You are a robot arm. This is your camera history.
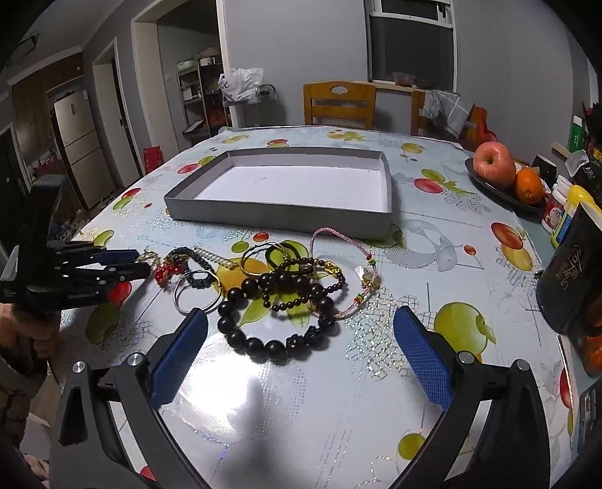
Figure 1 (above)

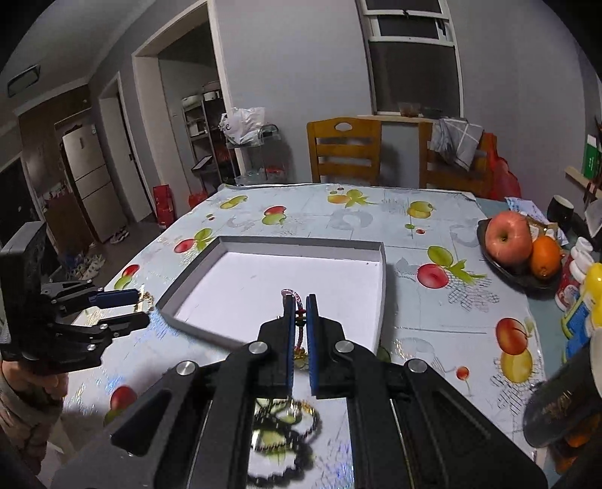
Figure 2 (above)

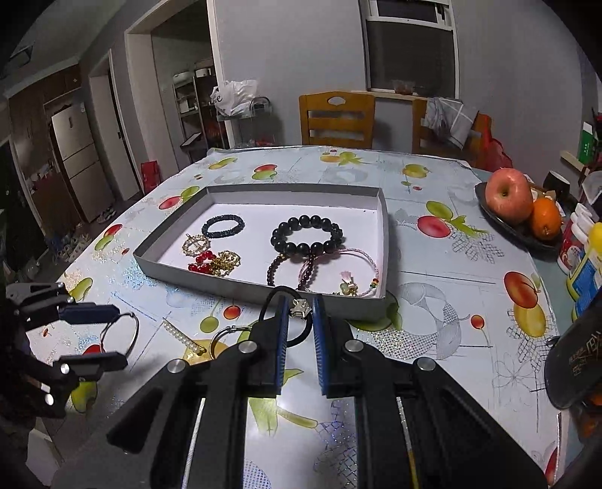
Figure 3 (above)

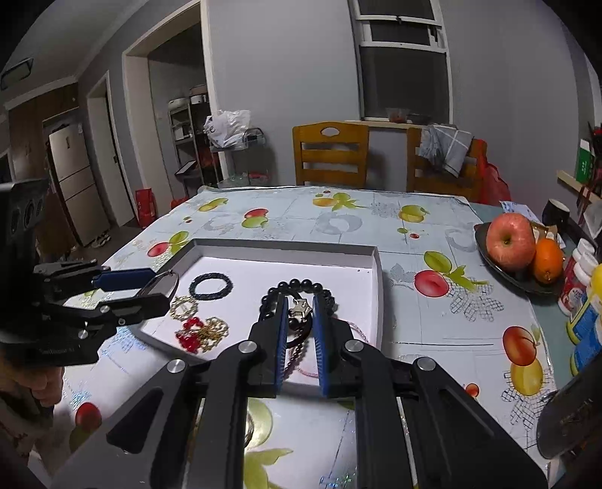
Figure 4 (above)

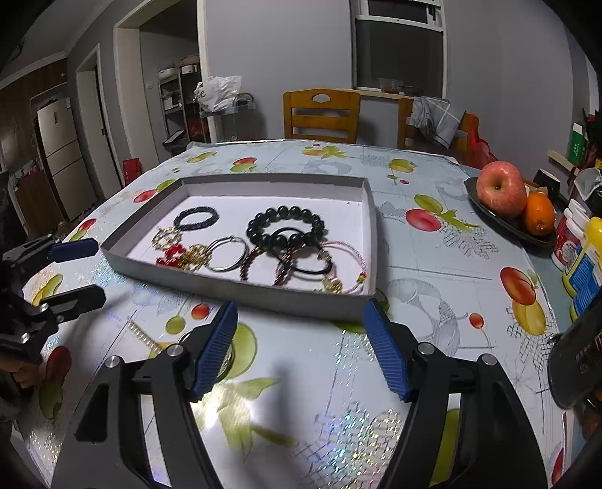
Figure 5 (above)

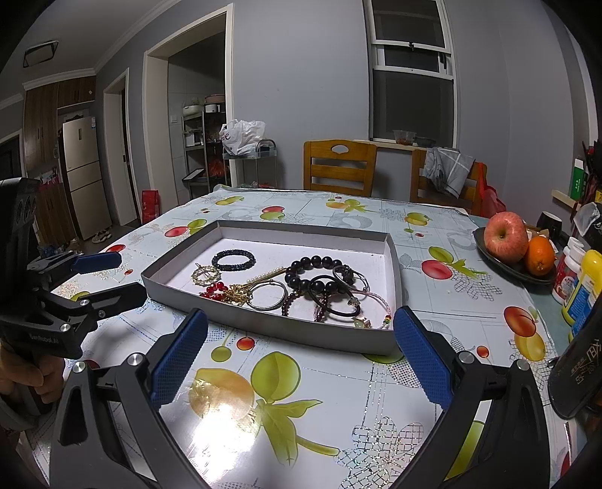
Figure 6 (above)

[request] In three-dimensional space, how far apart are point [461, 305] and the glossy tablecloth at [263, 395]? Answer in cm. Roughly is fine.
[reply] 24cm
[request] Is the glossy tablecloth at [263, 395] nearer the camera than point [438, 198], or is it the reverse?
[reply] The glossy tablecloth at [263, 395]
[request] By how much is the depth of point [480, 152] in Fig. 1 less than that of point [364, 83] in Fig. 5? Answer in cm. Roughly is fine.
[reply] 74cm
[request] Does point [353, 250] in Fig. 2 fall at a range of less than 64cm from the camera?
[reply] Yes
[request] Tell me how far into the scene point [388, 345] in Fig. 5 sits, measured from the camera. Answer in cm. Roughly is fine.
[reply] 8cm
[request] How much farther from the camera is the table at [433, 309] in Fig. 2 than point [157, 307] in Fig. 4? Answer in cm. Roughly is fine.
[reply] 12cm
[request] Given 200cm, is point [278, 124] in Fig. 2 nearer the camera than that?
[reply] Yes
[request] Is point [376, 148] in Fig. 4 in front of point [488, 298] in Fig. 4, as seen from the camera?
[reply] No
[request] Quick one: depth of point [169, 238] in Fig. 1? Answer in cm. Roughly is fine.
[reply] 27cm
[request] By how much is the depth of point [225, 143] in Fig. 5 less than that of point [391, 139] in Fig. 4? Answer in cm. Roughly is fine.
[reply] 47cm
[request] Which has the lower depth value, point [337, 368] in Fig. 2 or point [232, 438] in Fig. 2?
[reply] Point [232, 438] in Fig. 2
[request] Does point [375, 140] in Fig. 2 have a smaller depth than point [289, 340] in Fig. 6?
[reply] No
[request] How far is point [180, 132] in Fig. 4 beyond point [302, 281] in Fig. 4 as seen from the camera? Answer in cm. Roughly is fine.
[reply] 184cm
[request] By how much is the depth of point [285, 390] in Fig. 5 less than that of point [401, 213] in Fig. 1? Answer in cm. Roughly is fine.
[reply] 14cm
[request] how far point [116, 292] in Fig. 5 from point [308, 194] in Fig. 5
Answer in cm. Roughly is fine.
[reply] 27cm
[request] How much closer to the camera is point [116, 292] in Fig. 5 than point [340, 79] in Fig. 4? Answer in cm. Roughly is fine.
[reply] 79cm
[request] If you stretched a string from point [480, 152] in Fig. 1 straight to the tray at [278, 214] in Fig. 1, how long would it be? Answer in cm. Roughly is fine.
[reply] 37cm
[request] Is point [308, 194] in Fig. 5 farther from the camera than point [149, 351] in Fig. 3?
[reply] Yes
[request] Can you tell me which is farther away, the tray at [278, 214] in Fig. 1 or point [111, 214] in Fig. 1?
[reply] Point [111, 214] in Fig. 1
